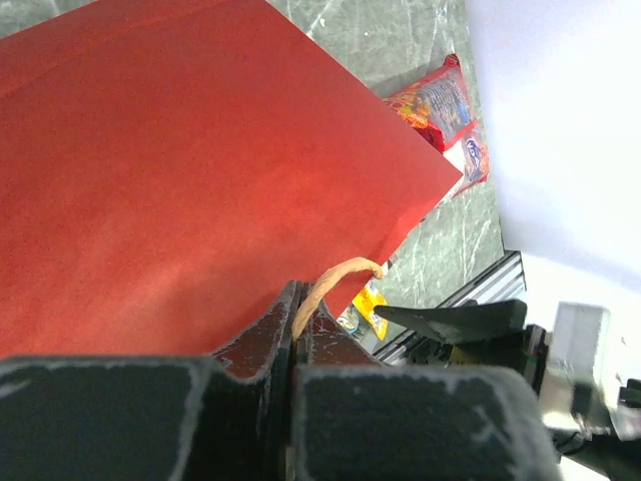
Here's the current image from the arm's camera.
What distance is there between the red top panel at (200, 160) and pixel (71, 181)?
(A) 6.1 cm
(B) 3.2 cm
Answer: (A)
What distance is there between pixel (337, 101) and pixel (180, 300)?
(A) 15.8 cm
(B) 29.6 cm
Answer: (A)
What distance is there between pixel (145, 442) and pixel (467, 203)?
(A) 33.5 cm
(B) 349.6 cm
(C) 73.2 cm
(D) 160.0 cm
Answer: (C)
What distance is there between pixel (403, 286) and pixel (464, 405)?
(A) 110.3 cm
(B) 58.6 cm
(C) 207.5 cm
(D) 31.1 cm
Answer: (B)
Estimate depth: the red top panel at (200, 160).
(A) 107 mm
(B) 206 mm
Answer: (B)
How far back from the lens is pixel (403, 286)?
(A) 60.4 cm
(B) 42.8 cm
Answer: (A)
